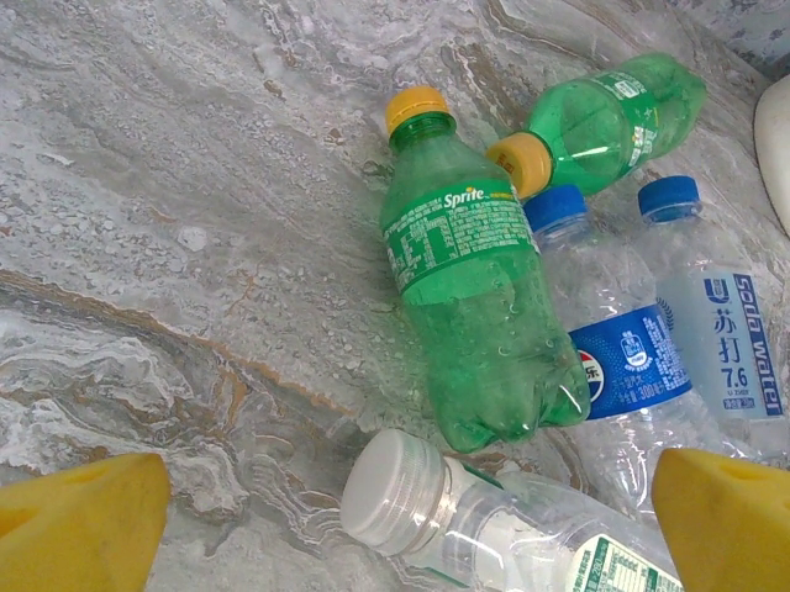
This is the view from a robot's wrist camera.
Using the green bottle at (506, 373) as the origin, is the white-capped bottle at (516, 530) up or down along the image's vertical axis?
Down.
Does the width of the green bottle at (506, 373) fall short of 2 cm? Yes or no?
No.
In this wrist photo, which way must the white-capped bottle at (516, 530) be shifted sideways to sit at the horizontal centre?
Left.
